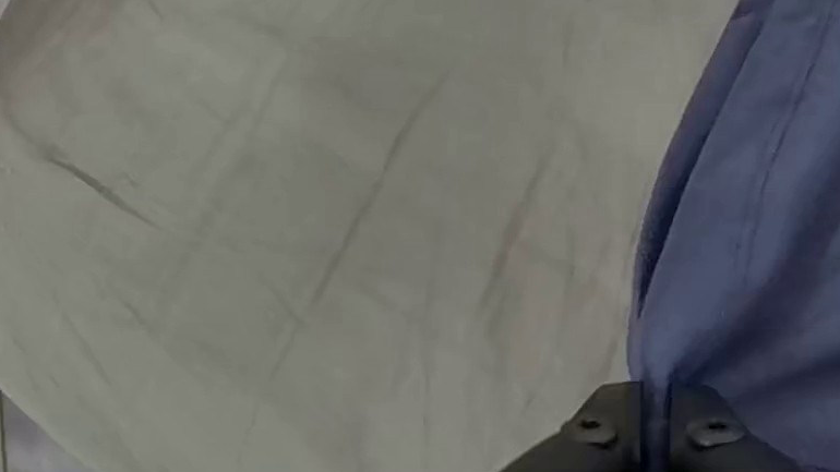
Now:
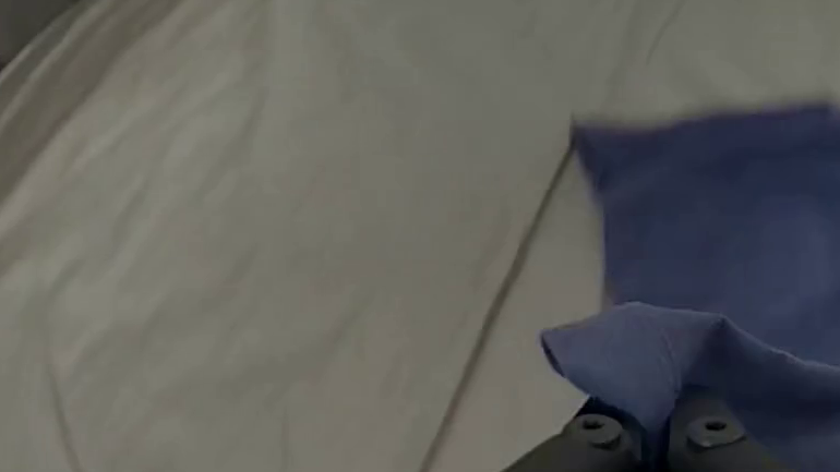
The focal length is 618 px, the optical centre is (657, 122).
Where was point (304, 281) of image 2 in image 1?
out of view
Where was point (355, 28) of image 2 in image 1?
out of view
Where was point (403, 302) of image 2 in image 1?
out of view
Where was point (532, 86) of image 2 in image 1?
out of view
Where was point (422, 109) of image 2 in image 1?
out of view
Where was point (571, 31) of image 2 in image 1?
out of view
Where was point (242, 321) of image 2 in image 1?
out of view
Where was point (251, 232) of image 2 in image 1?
out of view
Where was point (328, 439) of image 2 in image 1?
out of view
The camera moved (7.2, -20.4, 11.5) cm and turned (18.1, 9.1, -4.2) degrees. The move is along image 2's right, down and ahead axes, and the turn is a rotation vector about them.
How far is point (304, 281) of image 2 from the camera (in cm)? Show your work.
In image 1: out of view, so can't triangulate
Estimated depth ≈ 25.2 cm
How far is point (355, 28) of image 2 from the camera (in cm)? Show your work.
In image 1: out of view, so can't triangulate
Estimated depth ≈ 39.7 cm
